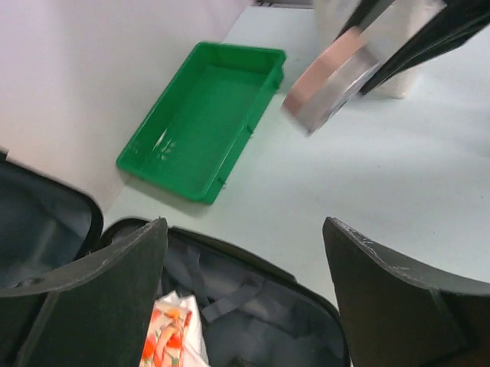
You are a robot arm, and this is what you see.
Input: Say whether the floral cloth at column 171, row 319 is less than 160 millimetres from the pincer tips. Answer yes or no.
Output: No
